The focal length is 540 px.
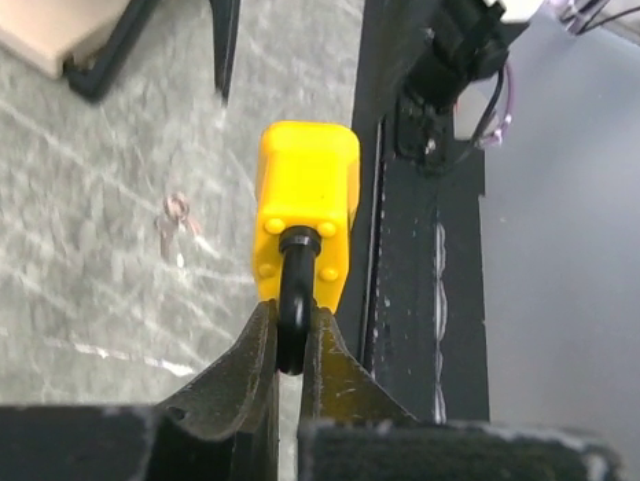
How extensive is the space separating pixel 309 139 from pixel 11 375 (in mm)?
318

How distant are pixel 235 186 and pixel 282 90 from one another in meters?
0.130

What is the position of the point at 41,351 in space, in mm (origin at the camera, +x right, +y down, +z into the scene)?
(-193, 77, 369)

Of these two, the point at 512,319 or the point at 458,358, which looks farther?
the point at 512,319

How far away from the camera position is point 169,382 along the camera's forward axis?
391mm

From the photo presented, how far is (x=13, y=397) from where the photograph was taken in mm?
351

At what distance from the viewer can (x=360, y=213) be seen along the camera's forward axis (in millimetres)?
524

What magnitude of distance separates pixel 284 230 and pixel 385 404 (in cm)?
5.9

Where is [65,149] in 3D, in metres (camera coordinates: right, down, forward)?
(-0.208, -0.074, 0.438)

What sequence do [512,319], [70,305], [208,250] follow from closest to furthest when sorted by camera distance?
[70,305] → [208,250] → [512,319]

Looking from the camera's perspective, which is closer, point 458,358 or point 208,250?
point 208,250

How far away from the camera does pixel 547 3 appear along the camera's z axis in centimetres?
81.4

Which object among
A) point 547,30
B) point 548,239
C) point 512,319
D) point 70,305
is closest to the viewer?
point 70,305

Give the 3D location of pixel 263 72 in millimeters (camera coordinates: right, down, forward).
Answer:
(-58, -171, 550)

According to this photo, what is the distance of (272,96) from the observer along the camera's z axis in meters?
0.541

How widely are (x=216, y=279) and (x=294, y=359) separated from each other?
34.5 centimetres

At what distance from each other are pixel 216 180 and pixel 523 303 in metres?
0.327

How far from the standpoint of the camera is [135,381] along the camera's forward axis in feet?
1.257

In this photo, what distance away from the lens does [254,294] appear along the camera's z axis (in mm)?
445

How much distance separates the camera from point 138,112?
47.7cm

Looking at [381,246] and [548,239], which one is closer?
[381,246]

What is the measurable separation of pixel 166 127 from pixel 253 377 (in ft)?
1.401

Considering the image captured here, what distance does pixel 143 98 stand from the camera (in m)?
0.486
